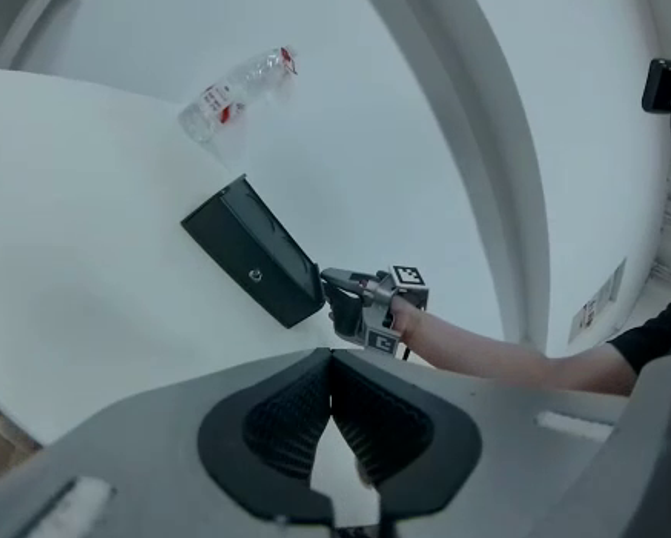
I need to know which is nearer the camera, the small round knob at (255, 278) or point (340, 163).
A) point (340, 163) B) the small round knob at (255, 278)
B
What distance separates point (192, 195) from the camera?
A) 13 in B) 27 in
A
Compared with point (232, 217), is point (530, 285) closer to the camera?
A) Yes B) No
B
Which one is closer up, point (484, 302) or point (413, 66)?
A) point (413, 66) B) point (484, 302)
A
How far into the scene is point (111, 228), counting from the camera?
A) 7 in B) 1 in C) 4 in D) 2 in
A
